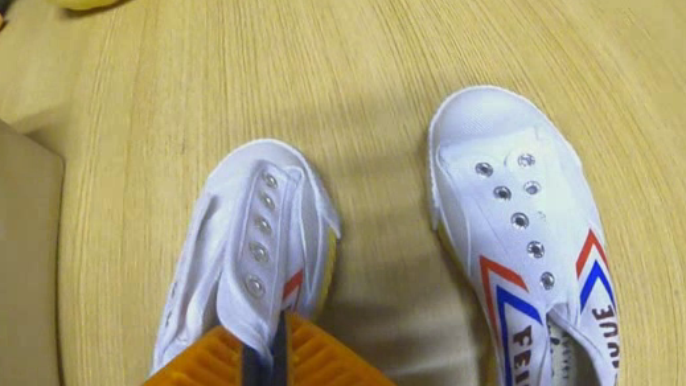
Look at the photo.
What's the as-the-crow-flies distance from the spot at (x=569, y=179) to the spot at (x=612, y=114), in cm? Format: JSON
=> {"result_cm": 10.1}
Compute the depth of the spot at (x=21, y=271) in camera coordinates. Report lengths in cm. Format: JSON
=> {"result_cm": 21.9}
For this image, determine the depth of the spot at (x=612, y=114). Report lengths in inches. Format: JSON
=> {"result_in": 9.9}
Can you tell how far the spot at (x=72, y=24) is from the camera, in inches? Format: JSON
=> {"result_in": 14.5}
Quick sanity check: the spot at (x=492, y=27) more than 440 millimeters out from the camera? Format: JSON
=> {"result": false}
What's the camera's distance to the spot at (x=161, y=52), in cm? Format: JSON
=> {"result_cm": 32.7}
